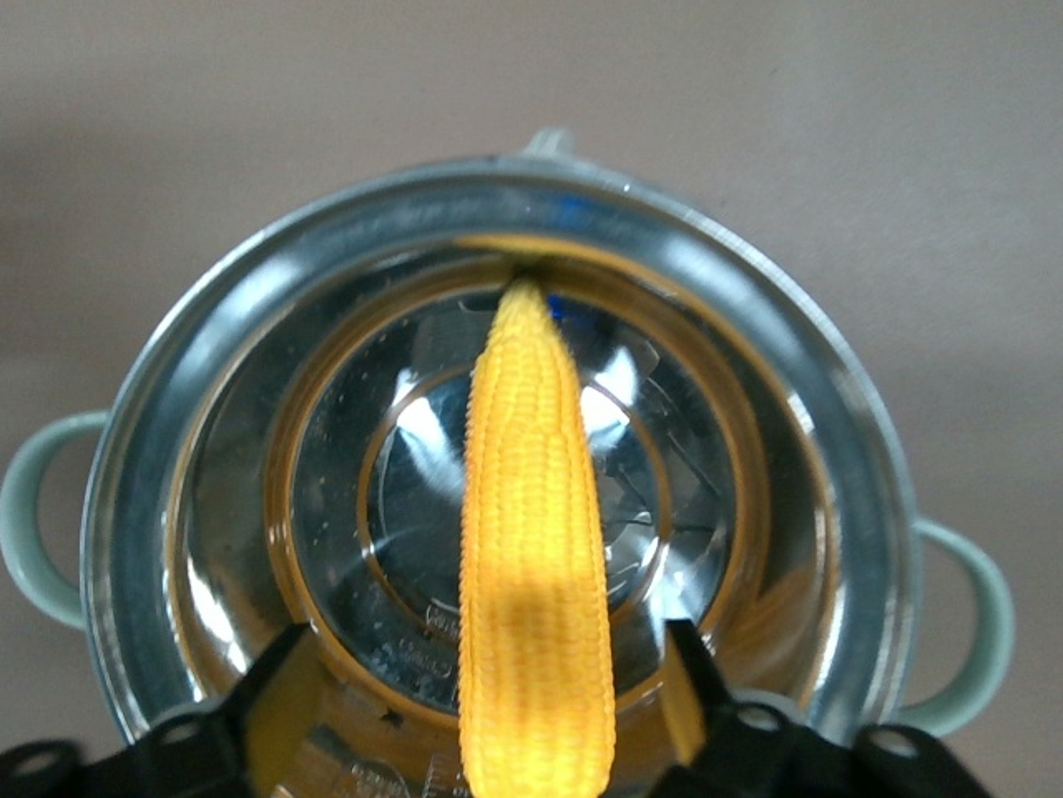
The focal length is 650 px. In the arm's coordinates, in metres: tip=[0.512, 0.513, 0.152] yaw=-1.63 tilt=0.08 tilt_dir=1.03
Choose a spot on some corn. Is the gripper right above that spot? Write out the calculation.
Corn: at (537, 710)
Spot straight below the gripper: (495, 626)
Gap right in the picture ≈ 0.011 m
Gap up in the picture ≈ -0.020 m
Picture right, in the arm's axes = (cos(yaw), sin(yaw)) = (cos(-1.63), sin(-1.63)) = (-0.059, -0.998)
Picture up, in the arm's axes = (-sin(yaw), cos(yaw)) = (0.998, -0.059)
Move = gap right × picture right + gap up × picture up = 0.011 × (-0.059, -0.998) + (-0.020) × (0.998, -0.059) = (-0.021, -0.010) m
New position = tip + move = (0.512, 0.513) + (-0.021, -0.010) = (0.491, 0.503) m
Length of the move = √((-0.021)² + (-0.010)²) = 0.023 m
Lined up (within 0.02 m)? 0.023 ≥ 0.02, so no
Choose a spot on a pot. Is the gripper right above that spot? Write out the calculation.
Pot: at (278, 481)
Spot straight below the gripper: (495, 626)
Gap right in the picture ≈ -0.089 m
Gap up in the picture ≈ 0.025 m
Picture right, in the arm's axes = (cos(yaw), sin(yaw)) = (cos(-1.63), sin(-1.63)) = (-0.059, -0.998)
Picture up, in the arm's axes = (-sin(yaw), cos(yaw)) = (0.998, -0.059)
Move = gap right × picture right + gap up × picture up = -0.089 × (-0.059, -0.998) + 0.025 × (0.998, -0.059) = (0.030, 0.087) m
New position = tip + move = (0.512, 0.513) + (0.030, 0.087) = (0.542, 0.600) m
Length of the move = √(0.030² + 0.087²) = 0.092 m
Lined up (within 0.02 m)? 0.092 ≥ 0.02, so no
